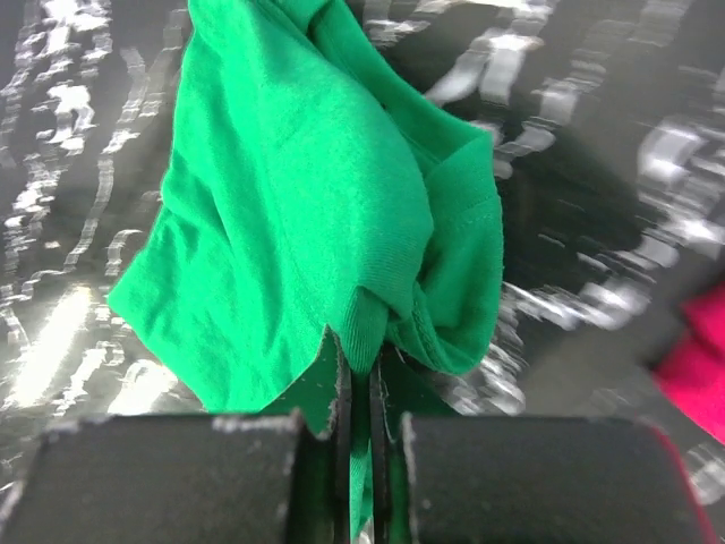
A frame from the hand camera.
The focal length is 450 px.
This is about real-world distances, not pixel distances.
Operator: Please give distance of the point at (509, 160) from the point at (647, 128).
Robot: ~0.062 m
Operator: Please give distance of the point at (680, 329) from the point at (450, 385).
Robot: ~0.117 m
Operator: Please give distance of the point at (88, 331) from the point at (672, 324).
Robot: ~0.364 m
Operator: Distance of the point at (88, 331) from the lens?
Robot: ~0.316 m
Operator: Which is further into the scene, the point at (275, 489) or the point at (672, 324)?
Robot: the point at (672, 324)
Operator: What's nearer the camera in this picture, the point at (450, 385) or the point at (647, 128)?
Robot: the point at (647, 128)
